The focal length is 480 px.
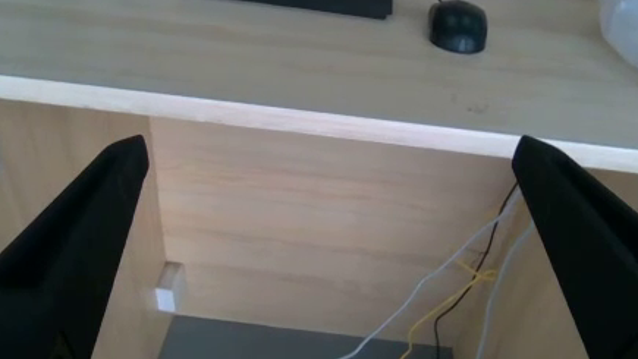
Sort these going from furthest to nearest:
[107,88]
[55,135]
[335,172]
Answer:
[335,172], [55,135], [107,88]

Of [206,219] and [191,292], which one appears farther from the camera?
[191,292]

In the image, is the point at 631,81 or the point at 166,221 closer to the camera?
the point at 631,81

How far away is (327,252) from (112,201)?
965 millimetres

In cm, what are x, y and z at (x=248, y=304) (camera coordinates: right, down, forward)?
(-17.6, 31.3, 119.7)

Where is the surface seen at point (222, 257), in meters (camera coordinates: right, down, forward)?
(-0.221, 0.179, 1.089)

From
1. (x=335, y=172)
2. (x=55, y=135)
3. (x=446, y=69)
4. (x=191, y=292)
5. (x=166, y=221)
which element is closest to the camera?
(x=446, y=69)

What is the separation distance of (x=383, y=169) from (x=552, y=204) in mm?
790

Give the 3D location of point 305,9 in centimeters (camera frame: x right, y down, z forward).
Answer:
(-1.3, -16.9, 46.9)

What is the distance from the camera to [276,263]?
1.088 metres

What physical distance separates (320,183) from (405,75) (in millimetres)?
572

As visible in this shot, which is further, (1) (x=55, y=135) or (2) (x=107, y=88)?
(1) (x=55, y=135)

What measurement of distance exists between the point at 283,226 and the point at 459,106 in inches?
27.91

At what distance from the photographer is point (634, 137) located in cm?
33.5

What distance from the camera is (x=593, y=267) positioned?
99mm

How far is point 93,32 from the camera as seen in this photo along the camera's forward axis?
375mm

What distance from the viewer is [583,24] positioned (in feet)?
1.715

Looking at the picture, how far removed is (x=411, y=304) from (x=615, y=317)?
1.072 metres

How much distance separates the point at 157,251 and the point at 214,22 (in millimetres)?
730

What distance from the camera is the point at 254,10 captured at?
0.452 meters

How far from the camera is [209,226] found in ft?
3.360

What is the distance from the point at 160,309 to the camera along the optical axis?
1.106m

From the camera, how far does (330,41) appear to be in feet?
1.349
